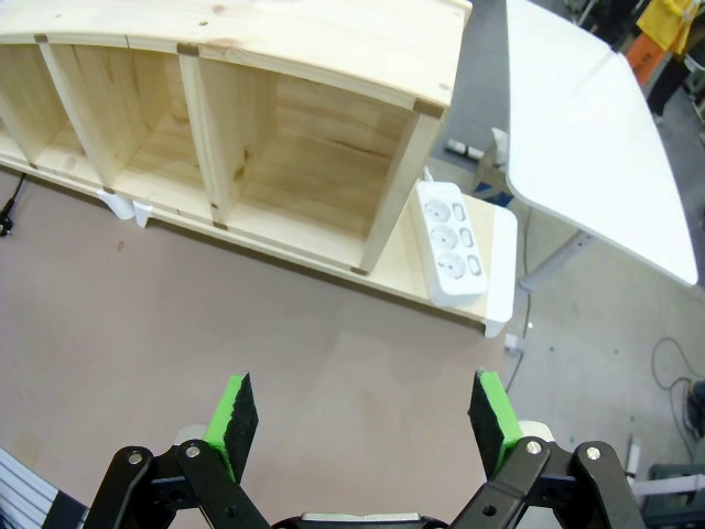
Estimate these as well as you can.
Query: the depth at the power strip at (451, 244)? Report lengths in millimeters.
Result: The camera is 515mm from the power strip at (451, 244).
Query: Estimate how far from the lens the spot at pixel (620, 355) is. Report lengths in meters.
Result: The camera is 1.690m from the spot at pixel (620, 355).
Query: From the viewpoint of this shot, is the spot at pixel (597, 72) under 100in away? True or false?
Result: true
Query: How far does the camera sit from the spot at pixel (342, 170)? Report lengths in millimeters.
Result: The depth is 558mm.
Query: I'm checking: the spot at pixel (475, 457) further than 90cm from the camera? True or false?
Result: false
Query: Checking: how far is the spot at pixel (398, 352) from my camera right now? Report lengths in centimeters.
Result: It's 53.0cm away.
